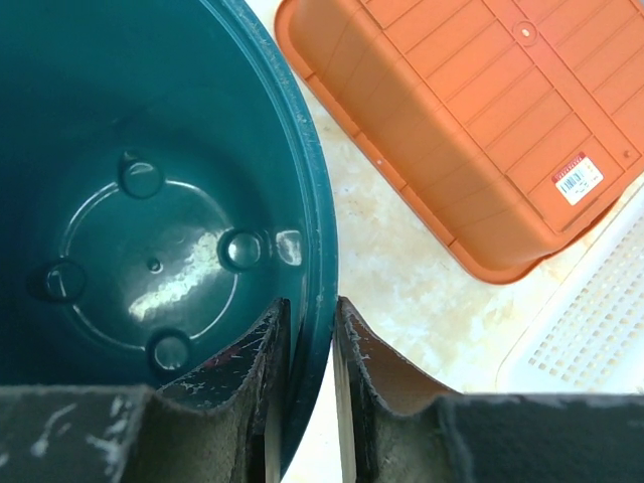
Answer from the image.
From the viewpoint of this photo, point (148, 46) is 18 cm away.
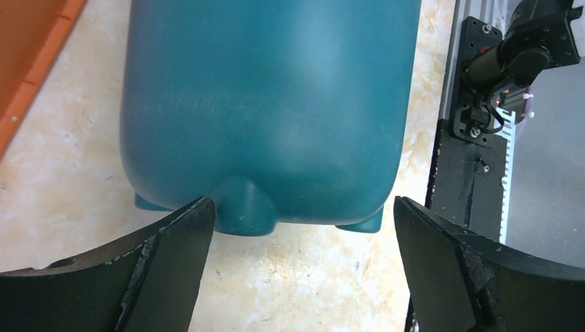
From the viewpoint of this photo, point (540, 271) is 6 cm away.
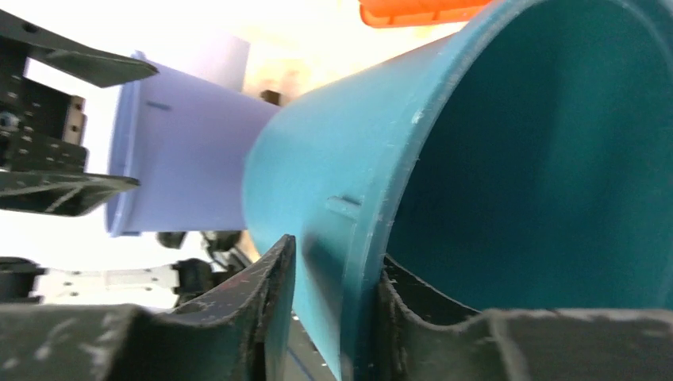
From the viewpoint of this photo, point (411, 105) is 9 cm away.
